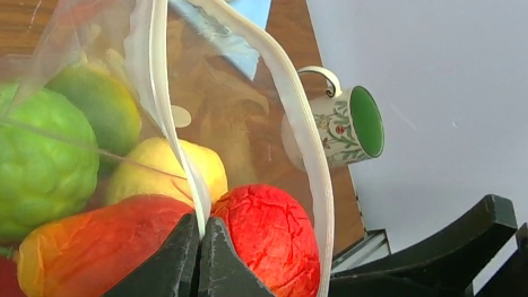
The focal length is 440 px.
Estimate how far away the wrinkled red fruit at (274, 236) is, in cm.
20.6
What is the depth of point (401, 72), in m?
0.76
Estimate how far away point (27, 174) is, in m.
0.21
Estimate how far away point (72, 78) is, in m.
0.21
